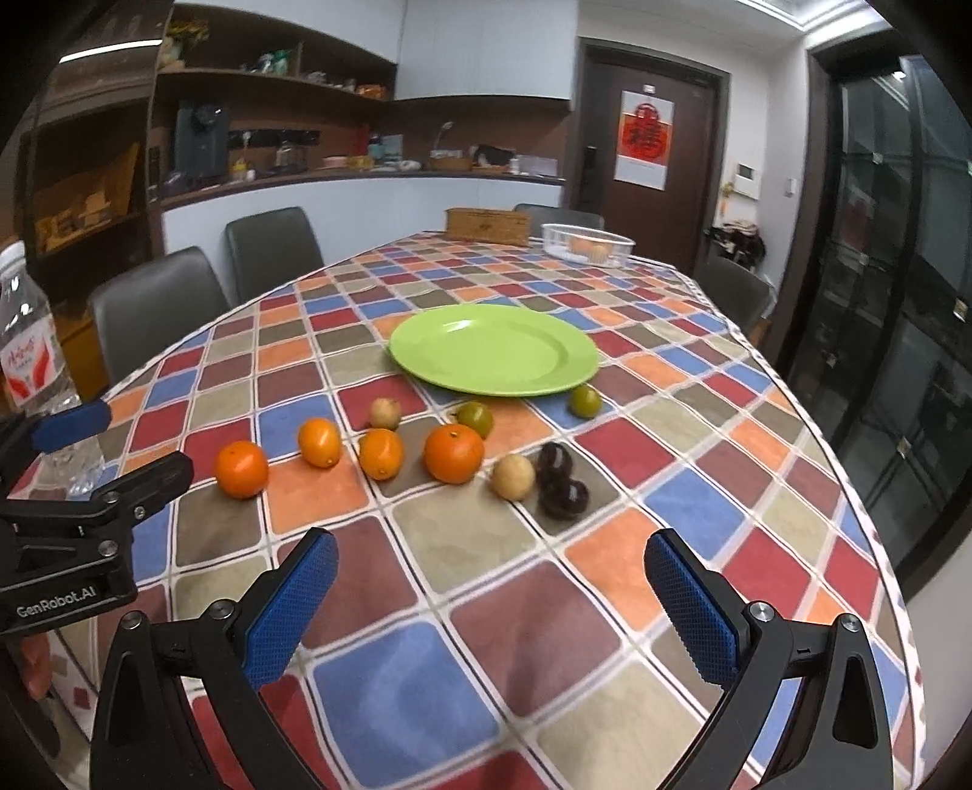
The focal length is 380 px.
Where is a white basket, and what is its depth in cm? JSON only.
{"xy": [568, 242], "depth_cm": 86.7}
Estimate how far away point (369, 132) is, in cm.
187.0
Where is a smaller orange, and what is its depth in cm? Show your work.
Pixel: (379, 448)
Endpoints: (381, 428), (381, 480)
Size in pixels = 480 − 428 = 52 px
Real size ≈ 3.4 cm
Distance = focal length × real size / size in pixels = 380 × 3.4 / 52 = 24.8 cm
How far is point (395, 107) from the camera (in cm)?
168.2
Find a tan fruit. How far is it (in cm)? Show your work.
Pixel: (514, 476)
Endpoints: (496, 494), (529, 461)
Size in pixels = √((529 − 496)² + (494 − 461)²) = 47 px
Real size ≈ 2.9 cm
Distance = focal length × real size / size in pixels = 380 × 2.9 / 47 = 23.4 cm
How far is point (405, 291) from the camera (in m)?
0.578
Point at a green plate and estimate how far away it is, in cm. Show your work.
Pixel: (480, 349)
Endpoints: (389, 344), (598, 355)
Size in pixels = √((598 − 389)² + (355 − 344)²) = 209 px
Real size ≈ 21.6 cm
Distance = focal length × real size / size in pixels = 380 × 21.6 / 209 = 39.3 cm
